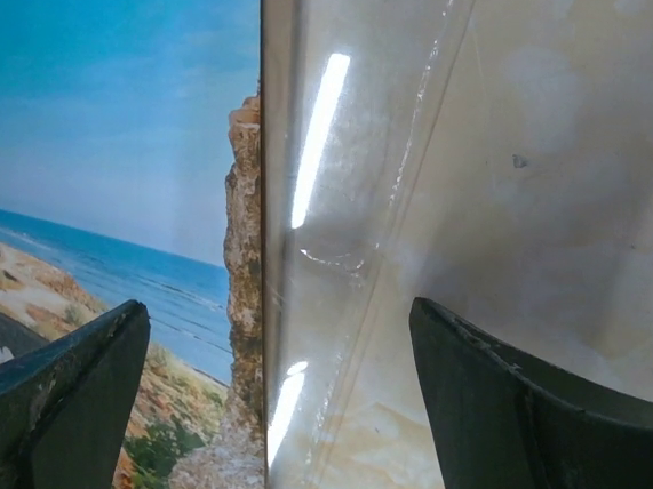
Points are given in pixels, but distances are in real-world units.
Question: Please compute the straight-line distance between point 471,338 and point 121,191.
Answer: Roughly 15.5 cm.

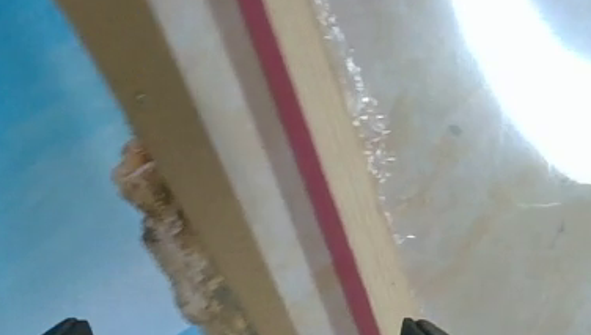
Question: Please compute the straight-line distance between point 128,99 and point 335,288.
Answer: Roughly 9.6 cm.

